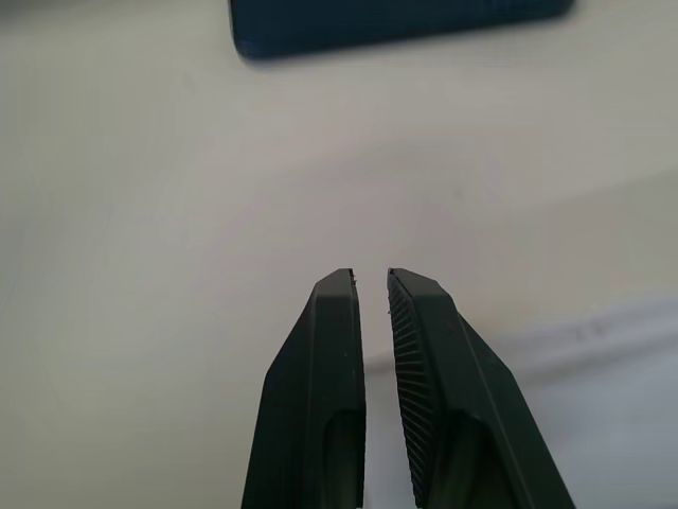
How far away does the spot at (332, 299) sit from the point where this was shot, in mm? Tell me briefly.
The depth of the spot at (332, 299) is 77 millimeters.

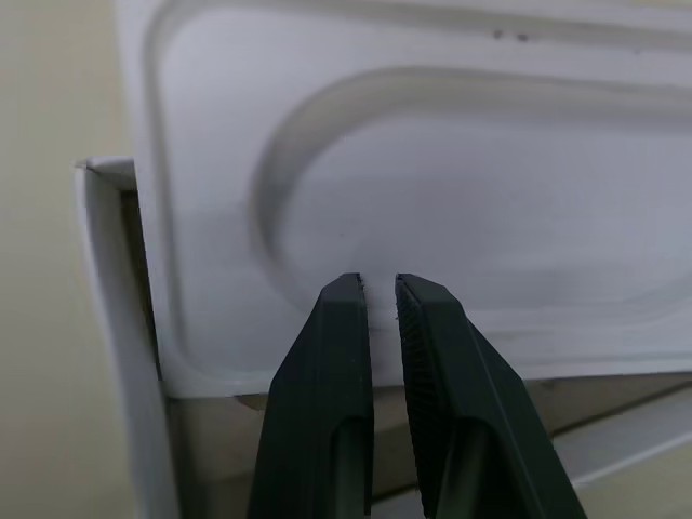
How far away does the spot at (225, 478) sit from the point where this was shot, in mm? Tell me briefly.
The depth of the spot at (225, 478) is 95 millimeters.

